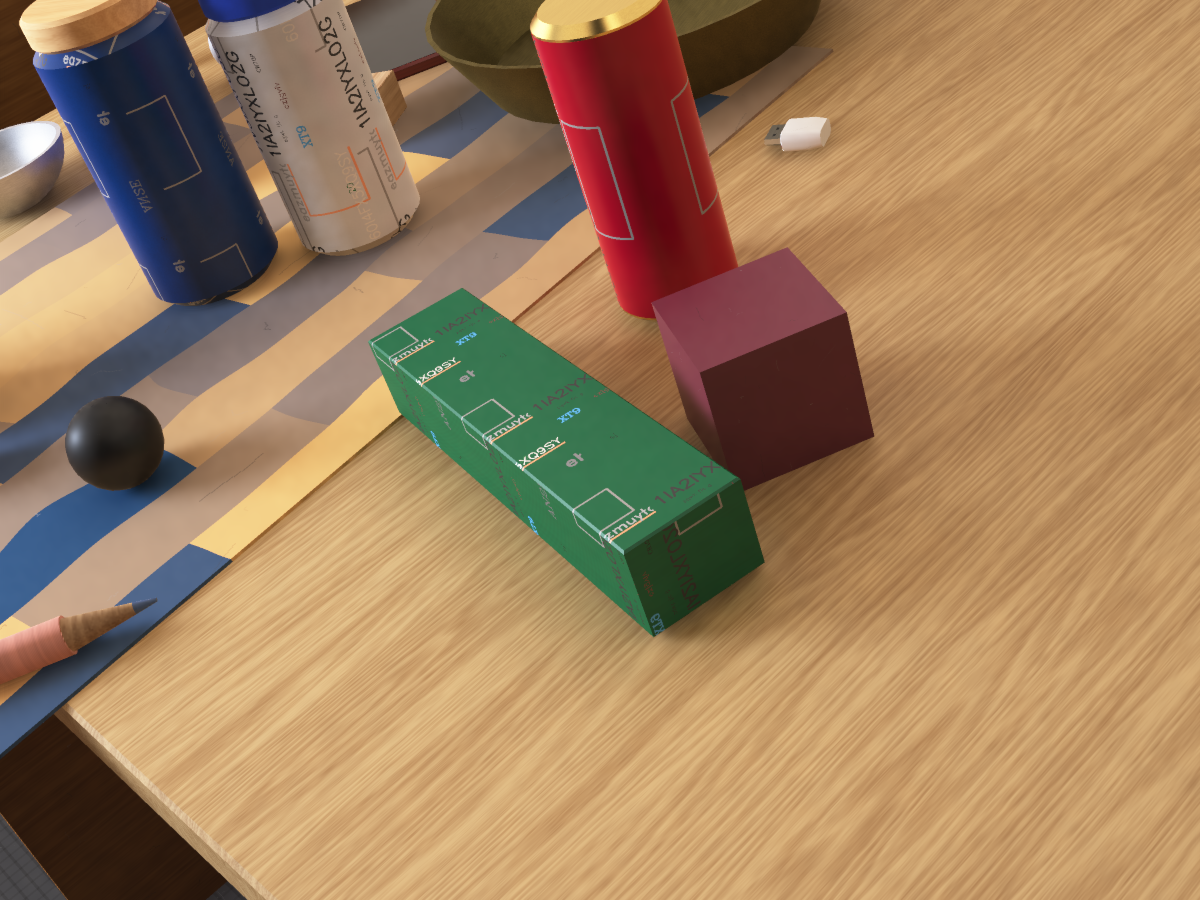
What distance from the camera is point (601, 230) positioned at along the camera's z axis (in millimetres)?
634

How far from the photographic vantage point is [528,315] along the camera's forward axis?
0.688m

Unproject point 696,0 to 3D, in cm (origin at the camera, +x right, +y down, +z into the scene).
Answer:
(5.6, -26.0, 90.6)

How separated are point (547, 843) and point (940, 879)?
113 mm

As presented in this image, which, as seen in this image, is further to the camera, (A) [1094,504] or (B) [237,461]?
(B) [237,461]

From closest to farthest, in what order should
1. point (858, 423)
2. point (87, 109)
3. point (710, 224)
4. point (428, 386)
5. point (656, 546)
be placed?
point (656, 546) → point (858, 423) → point (428, 386) → point (710, 224) → point (87, 109)

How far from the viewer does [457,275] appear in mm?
732

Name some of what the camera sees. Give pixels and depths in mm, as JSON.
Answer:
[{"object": "block", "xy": [765, 367], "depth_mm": 526}, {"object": "ball", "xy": [114, 443], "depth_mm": 638}]

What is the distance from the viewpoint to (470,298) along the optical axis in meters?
0.633

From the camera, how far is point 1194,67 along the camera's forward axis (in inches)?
27.41

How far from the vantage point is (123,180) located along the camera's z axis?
2.415 feet

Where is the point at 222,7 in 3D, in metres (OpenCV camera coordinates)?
(-0.170, -0.199, 0.704)

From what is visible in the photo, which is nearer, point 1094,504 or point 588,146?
point 1094,504

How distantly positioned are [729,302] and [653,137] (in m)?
0.088

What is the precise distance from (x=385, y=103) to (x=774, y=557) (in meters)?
0.471

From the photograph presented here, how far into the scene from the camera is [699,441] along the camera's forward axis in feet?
1.905

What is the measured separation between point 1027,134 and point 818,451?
0.746 feet

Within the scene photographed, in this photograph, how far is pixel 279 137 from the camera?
73.9 centimetres
